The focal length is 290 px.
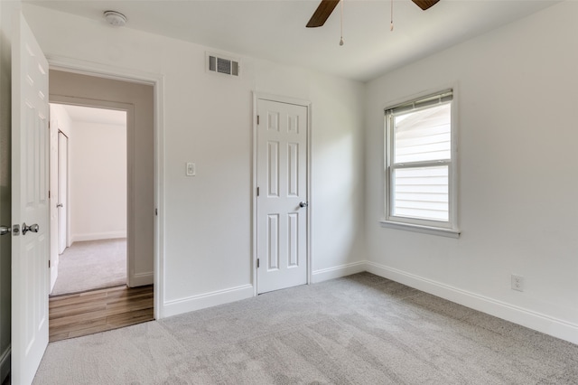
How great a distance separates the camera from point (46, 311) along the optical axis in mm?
2119

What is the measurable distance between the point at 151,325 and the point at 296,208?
5.85 ft

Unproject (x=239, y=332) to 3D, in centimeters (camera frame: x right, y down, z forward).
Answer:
(-39, 110, 231)

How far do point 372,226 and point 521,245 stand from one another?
162cm

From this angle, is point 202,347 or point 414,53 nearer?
point 202,347

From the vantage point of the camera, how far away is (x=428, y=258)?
313 cm

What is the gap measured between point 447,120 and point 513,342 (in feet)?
6.52

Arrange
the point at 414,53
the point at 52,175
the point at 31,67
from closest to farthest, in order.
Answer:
1. the point at 31,67
2. the point at 414,53
3. the point at 52,175

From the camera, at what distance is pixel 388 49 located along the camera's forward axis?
288cm

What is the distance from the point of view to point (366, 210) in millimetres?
3879

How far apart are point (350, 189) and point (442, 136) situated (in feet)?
3.97

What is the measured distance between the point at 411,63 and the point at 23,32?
3.29 m

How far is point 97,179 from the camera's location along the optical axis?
6344 millimetres

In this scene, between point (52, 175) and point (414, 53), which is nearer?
point (414, 53)

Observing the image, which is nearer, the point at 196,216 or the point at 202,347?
the point at 202,347

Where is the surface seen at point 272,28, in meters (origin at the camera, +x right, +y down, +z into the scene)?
(-0.14, -1.38, 2.46)

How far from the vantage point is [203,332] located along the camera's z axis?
7.61 ft

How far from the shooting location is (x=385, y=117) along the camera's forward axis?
3.58 meters

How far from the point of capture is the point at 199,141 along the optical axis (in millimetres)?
2736

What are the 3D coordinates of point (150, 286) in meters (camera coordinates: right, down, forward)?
(-1.63, 1.11, 3.45)

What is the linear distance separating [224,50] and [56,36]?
131 centimetres

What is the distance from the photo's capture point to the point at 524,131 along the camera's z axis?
94.0 inches

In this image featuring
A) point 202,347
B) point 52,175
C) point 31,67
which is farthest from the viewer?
point 52,175
